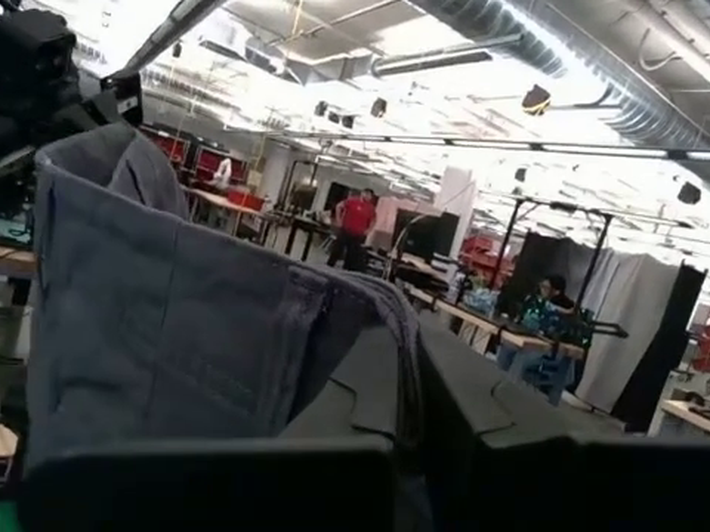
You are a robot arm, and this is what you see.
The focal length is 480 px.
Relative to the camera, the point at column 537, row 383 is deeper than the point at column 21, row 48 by 3.2 m.
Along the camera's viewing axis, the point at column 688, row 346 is 4.2 m out.
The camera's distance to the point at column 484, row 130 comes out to 5.4 m.
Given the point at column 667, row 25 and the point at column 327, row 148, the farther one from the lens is the point at column 327, row 148.
